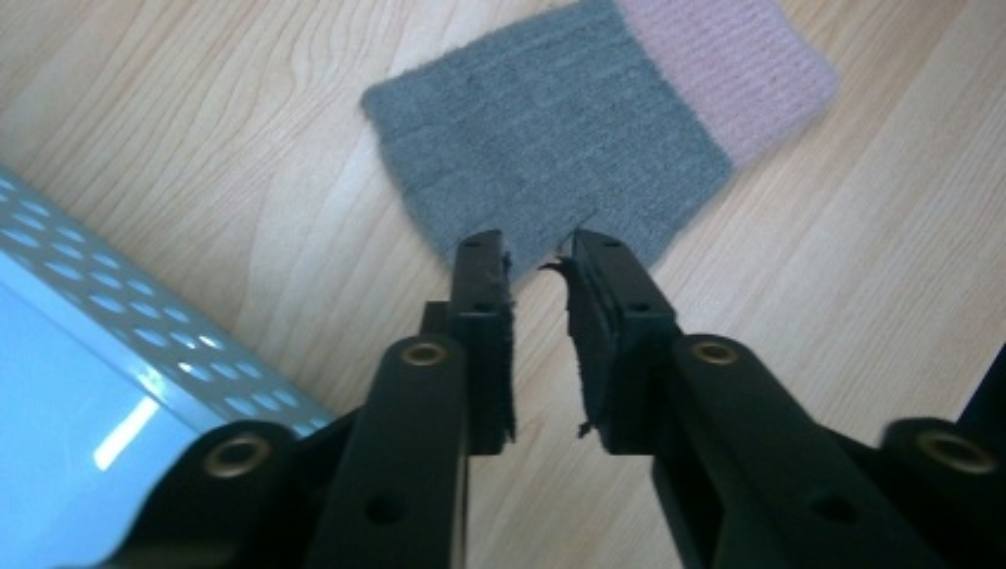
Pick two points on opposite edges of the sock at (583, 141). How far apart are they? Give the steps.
Physical size ≈ 16.8 cm
Endpoints: (416, 218), (802, 42)
Size in pixels = sqrt((802 - 416)^2 + (218 - 42)^2) = 424 px
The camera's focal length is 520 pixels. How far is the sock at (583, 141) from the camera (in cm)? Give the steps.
Distance = focal length * physical size / size in pixels = 520 * 16.8 / 424 = 20.6 cm
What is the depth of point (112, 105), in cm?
19.5
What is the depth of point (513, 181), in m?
0.19
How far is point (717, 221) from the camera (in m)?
0.19
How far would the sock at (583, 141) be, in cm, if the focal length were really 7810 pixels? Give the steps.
Distance = focal length * physical size / size in pixels = 7810 * 16.8 / 424 = 309.5 cm
